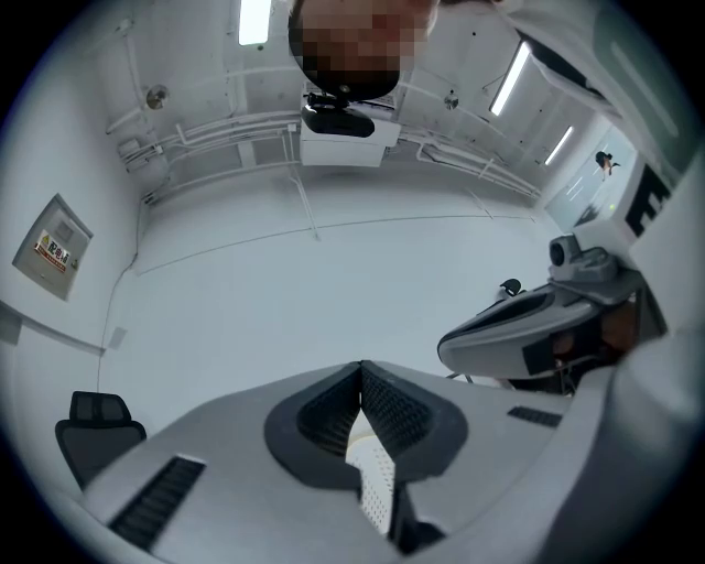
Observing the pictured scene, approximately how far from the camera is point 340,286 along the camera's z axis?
3.456 feet

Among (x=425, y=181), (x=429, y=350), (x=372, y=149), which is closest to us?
(x=429, y=350)

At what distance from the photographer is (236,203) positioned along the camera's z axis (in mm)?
1242

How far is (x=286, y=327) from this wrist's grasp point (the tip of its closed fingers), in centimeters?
88.8

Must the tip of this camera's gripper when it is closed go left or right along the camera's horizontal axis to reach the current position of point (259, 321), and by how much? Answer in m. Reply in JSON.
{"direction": "left", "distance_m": 0.557}

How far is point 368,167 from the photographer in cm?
186.4

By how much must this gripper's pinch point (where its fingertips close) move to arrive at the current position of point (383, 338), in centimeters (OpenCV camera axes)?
(16.2, 28.2, 83.2)

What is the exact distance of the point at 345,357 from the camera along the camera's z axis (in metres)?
0.859

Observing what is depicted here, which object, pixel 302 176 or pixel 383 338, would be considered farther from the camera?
pixel 302 176

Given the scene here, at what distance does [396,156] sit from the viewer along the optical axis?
1.889m

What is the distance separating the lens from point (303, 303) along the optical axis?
96.3 cm

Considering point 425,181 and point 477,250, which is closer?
point 477,250

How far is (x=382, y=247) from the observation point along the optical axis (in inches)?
49.78

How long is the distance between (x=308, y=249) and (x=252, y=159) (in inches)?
51.51

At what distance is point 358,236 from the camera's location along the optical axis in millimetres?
1277

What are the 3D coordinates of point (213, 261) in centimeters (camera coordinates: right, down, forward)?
(-100.6, -14.4, 96.8)

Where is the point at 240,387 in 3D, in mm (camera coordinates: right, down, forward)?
(-595, 550, 681)

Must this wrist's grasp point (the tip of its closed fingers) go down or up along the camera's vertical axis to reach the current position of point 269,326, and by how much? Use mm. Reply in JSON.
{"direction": "down", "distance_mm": 201}

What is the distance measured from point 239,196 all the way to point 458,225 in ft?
7.452

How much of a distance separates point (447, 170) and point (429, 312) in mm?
2787

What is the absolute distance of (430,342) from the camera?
97.0 centimetres

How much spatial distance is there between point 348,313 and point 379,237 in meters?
0.682

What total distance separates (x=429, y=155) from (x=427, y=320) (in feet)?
6.180

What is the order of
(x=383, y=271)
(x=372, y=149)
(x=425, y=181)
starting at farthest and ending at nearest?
1. (x=425, y=181)
2. (x=372, y=149)
3. (x=383, y=271)

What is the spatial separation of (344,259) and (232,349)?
89.4cm

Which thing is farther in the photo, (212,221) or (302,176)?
(302,176)

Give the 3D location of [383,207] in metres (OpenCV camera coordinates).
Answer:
(0.278, -0.714, 1.507)
